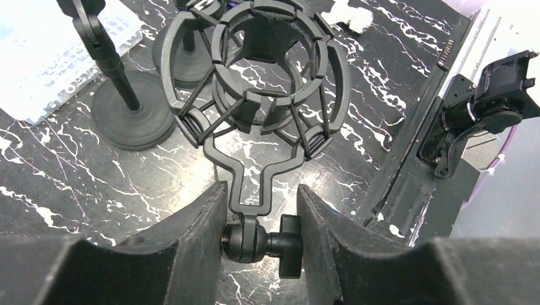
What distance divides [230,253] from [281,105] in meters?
0.07

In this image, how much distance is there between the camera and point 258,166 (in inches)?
16.21

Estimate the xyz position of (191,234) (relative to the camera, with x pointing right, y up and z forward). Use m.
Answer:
(-0.022, -0.023, 0.078)

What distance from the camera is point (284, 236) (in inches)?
4.86

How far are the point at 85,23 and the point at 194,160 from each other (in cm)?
21.5

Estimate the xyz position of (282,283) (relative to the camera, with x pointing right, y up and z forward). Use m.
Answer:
(0.017, -0.178, 0.379)

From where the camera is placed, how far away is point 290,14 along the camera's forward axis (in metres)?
0.14

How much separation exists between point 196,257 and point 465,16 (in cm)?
75.2

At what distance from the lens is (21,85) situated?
34.5 centimetres

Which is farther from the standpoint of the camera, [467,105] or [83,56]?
[467,105]

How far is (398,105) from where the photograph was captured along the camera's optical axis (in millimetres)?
491

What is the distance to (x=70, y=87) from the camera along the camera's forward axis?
0.37m

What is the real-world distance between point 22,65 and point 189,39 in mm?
217

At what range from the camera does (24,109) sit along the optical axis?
337 mm

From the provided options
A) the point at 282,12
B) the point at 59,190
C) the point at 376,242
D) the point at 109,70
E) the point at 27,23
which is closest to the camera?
the point at 376,242

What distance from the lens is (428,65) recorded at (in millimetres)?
528

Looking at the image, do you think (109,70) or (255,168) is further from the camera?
(255,168)

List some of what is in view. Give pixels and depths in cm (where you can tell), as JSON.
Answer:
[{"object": "empty black ring-shaped shock mount", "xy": [271, 26]}, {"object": "black swivel joint", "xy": [246, 241], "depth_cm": 11.8}]
